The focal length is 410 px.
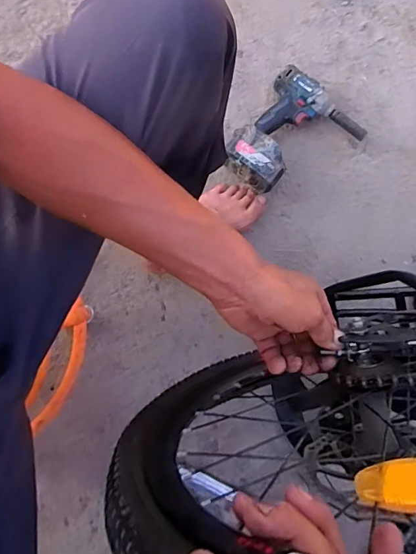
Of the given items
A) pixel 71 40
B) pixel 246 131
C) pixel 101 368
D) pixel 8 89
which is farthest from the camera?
pixel 101 368

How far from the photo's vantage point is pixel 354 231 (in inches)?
31.02

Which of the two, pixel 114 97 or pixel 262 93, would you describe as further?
pixel 262 93

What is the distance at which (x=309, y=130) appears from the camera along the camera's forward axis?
0.785m

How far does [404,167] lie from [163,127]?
0.627 metres

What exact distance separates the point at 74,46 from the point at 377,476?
382 mm

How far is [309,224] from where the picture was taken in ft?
2.598

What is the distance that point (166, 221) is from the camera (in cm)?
32.3

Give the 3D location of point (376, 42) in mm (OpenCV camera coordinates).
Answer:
(363, -506, 779)

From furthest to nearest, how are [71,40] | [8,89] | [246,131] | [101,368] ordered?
[101,368] > [246,131] > [71,40] > [8,89]

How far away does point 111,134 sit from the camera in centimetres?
29.8

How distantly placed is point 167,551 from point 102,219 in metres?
0.208

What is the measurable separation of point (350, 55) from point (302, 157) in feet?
0.834

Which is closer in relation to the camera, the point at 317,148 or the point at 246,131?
the point at 246,131

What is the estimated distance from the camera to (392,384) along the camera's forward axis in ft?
1.246

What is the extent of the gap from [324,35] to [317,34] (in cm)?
1.4

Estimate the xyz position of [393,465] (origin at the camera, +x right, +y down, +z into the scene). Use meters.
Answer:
(0.126, 0.118, 0.313)

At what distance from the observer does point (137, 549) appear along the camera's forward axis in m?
0.292

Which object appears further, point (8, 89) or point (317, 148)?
point (317, 148)

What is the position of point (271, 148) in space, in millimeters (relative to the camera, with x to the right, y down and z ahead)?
(116, -241, 710)

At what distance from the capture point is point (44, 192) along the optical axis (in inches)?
11.84

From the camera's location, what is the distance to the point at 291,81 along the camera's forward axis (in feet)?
2.392

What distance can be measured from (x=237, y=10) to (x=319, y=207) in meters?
0.455
